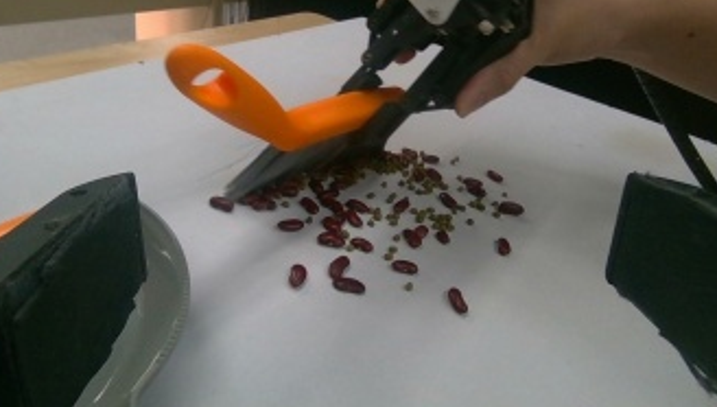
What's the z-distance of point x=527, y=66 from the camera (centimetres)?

That's 28.6 cm.

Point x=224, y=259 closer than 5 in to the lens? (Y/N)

N

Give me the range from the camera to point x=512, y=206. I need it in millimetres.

Estimated at 356 mm.

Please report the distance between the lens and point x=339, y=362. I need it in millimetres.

Looks like 223 mm.

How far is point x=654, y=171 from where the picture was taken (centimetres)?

Around 47.3 cm.

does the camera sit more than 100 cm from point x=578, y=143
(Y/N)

N

